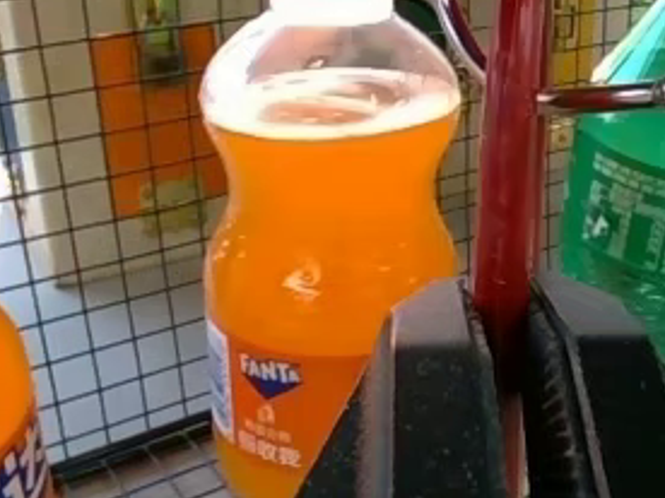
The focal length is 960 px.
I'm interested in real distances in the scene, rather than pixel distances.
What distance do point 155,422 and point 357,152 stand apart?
147 mm

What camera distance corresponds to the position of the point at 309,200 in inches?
8.05

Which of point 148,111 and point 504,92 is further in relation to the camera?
point 148,111

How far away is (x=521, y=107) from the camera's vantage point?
0.075 m

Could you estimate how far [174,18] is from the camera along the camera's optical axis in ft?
1.241

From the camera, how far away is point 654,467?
6.4 cm

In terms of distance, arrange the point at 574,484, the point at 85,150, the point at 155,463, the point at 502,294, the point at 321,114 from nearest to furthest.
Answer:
the point at 574,484, the point at 502,294, the point at 321,114, the point at 155,463, the point at 85,150

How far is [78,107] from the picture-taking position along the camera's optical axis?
37.3 centimetres

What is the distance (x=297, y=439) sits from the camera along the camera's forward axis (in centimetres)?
23.1

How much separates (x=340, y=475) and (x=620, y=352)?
0.082ft

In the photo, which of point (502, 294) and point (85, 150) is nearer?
point (502, 294)

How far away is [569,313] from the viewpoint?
8.3 centimetres

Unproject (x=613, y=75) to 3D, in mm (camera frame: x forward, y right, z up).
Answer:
(244, 73, 46)

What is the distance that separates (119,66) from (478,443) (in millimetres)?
333

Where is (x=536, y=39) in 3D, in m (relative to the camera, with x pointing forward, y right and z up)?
(0.076, 0.017, 0.017)

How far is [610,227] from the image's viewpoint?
0.249 meters

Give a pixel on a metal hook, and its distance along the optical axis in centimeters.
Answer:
(627, 95), 8.2 centimeters

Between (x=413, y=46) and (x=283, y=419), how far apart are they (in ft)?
0.305
